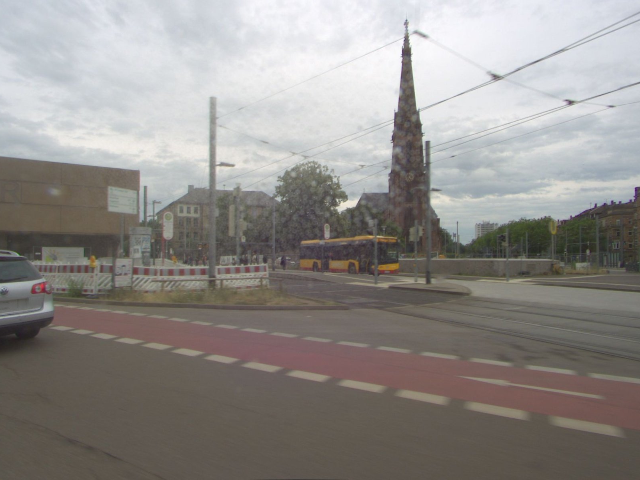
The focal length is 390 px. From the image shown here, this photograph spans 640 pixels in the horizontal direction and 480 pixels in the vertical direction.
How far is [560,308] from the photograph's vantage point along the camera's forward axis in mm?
12340

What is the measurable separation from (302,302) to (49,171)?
23.7 metres

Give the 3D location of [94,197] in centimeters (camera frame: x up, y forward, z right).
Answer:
(291, 2721, -1610)

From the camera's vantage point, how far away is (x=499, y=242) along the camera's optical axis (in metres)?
28.1

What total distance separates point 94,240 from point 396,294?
83.6ft

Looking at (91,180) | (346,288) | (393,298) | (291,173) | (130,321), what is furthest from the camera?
(291,173)

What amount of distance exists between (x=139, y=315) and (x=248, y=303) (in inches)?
116

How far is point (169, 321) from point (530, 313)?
31.5 feet

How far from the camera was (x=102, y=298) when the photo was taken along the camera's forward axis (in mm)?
11630

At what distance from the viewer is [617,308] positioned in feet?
40.3

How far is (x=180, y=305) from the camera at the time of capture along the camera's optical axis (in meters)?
10.5

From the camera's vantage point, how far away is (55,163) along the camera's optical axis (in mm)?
26062

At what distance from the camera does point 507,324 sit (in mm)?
9115

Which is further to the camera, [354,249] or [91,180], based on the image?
[354,249]

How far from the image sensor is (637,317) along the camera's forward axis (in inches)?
416

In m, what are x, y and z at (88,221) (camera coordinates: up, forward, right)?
(1.26, 26.96, -16.41)

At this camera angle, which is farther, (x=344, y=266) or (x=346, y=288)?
(x=344, y=266)

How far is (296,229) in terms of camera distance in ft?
254

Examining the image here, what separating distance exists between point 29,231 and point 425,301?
25805mm

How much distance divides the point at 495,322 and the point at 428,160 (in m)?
12.8

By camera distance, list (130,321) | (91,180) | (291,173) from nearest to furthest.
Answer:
(130,321), (91,180), (291,173)

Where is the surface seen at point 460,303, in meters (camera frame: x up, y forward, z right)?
(-2.05, 13.43, 4.70)

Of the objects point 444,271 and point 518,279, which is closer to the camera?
point 518,279
